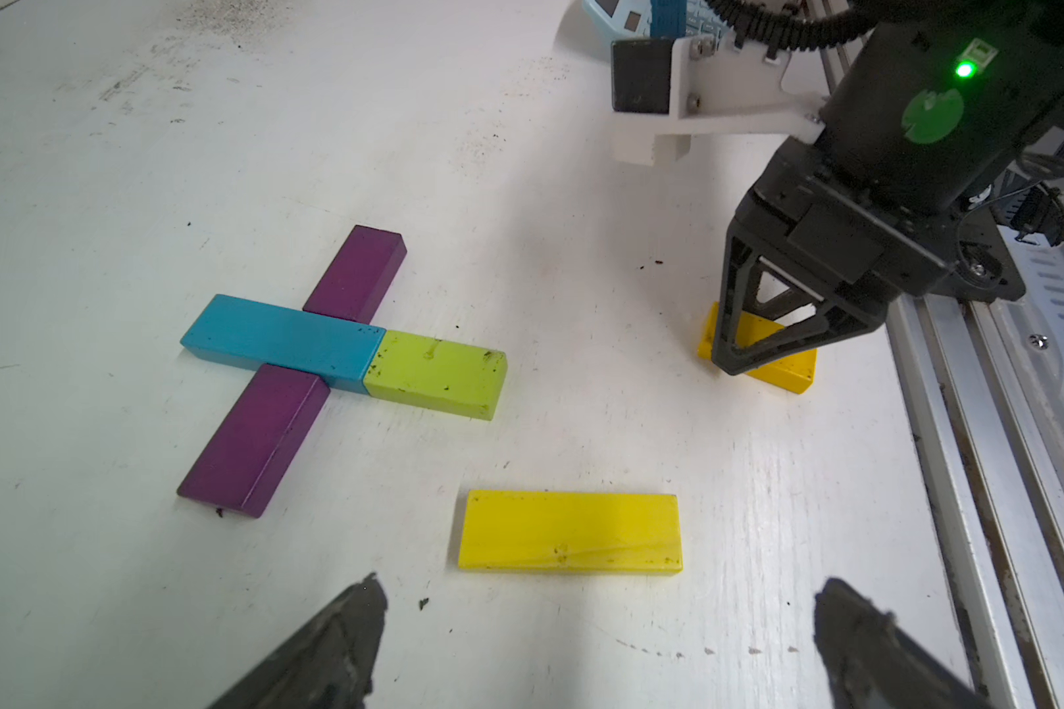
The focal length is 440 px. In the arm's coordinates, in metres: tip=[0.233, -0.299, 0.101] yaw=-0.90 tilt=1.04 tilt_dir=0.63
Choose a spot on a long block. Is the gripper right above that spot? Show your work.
Long block: at (445, 376)
Spot straight below the gripper: (584, 627)
Offset right in the picture: about -0.068 m
Offset up in the picture: about 0.096 m
Picture right, in the arm's axes = (cos(yaw), sin(yaw)) = (cos(-0.90), sin(-0.90)) = (0.622, -0.783)
Picture up, in the arm's axes = (-sin(yaw), cos(yaw)) = (0.783, 0.622)
Move = offset right * picture right + offset up * picture up = -0.068 * (0.622, -0.783) + 0.096 * (0.783, 0.622) = (0.033, 0.113) m
New position = tip + move = (0.233, -0.299) + (0.033, 0.113) = (0.266, -0.186) m
Length of the move = sqrt(0.033^2 + 0.113^2) = 0.118 m
Lined up (within 0.02 m)? 0.118 >= 0.02, so no
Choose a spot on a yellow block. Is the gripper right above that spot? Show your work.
Yellow block: at (528, 532)
Spot straight below the gripper: (584, 627)
Offset right in the picture: about -0.024 m
Offset up in the picture: about 0.031 m
Picture right, in the arm's axes = (cos(yaw), sin(yaw)) = (cos(-0.90), sin(-0.90)) = (0.622, -0.783)
Picture up, in the arm's axes = (-sin(yaw), cos(yaw)) = (0.783, 0.622)
Move = offset right * picture right + offset up * picture up = -0.024 * (0.622, -0.783) + 0.031 * (0.783, 0.622) = (0.009, 0.038) m
New position = tip + move = (0.233, -0.299) + (0.009, 0.038) = (0.242, -0.261) m
Length of the move = sqrt(0.009^2 + 0.038^2) = 0.039 m
Lined up (within 0.02 m)? 0.039 >= 0.02, so no
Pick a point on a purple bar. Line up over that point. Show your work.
Purple bar: at (353, 285)
Spot straight below the gripper: (584, 627)
Offset right in the picture: about -0.126 m
Offset up in the picture: about 0.147 m
Picture right, in the arm's axes = (cos(yaw), sin(yaw)) = (cos(-0.90), sin(-0.90)) = (0.622, -0.783)
Picture up, in the arm's axes = (-sin(yaw), cos(yaw)) = (0.783, 0.622)
Move = offset right * picture right + offset up * picture up = -0.126 * (0.622, -0.783) + 0.147 * (0.783, 0.622) = (0.037, 0.190) m
New position = tip + move = (0.233, -0.299) + (0.037, 0.190) = (0.270, -0.109) m
Length of the move = sqrt(0.037^2 + 0.190^2) = 0.194 m
Lined up before the move (within 0.02 m)? 0.194 >= 0.02, so no
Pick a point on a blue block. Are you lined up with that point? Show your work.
Blue block: at (243, 332)
Spot straight below the gripper: (584, 627)
Offset right in the picture: about -0.168 m
Offset up in the picture: about 0.115 m
Picture right, in the arm's axes = (cos(yaw), sin(yaw)) = (cos(-0.90), sin(-0.90)) = (0.622, -0.783)
Picture up, in the arm's axes = (-sin(yaw), cos(yaw)) = (0.783, 0.622)
Move = offset right * picture right + offset up * picture up = -0.168 * (0.622, -0.783) + 0.115 * (0.783, 0.622) = (-0.014, 0.203) m
New position = tip + move = (0.233, -0.299) + (-0.014, 0.203) = (0.219, -0.096) m
Length of the move = sqrt((-0.014)^2 + 0.203^2) = 0.203 m
Lined up (within 0.02 m)? 0.203 >= 0.02, so no
